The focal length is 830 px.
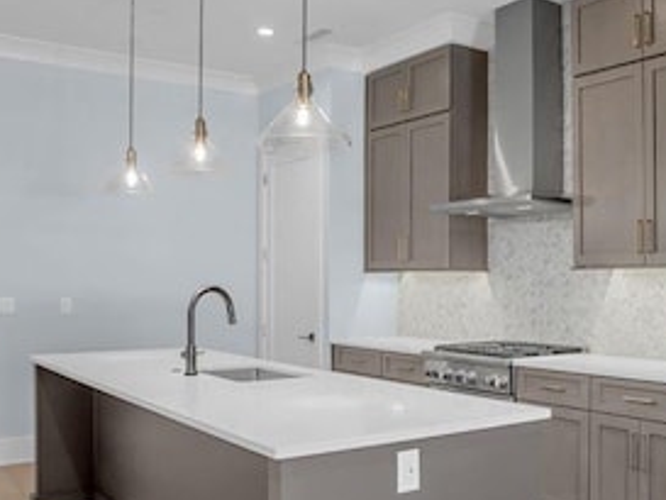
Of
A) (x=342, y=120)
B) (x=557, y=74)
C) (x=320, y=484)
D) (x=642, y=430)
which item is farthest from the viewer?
(x=342, y=120)

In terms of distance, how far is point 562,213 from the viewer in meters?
4.75

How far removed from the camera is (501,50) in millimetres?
4785

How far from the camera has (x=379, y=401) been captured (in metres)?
2.77

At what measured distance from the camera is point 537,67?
4592 mm

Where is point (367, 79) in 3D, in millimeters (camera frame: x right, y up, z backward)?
(265, 1228, -6050)

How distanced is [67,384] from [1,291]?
1.39 metres

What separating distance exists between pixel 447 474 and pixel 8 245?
430cm

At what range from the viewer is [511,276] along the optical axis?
16.9 ft

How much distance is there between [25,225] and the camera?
5.93m

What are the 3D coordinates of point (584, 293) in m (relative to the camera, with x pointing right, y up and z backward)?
(1.45, -0.25, -4.66)

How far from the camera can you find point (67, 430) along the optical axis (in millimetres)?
4740

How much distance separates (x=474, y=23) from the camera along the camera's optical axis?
17.0 ft

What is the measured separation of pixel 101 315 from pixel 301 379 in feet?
10.3

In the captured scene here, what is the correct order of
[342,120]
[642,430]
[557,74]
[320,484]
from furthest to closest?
[342,120]
[557,74]
[642,430]
[320,484]

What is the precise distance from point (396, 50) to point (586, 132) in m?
1.84

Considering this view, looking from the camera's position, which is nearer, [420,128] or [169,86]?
[420,128]

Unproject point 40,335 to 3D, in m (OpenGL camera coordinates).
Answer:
(-1.97, -0.59, -5.96)

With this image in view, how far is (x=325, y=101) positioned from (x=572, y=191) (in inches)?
81.4

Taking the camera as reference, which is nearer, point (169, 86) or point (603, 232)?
point (603, 232)

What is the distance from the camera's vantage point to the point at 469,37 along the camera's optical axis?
206 inches

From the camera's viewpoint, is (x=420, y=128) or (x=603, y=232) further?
(x=420, y=128)

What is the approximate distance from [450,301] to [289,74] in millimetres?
2153
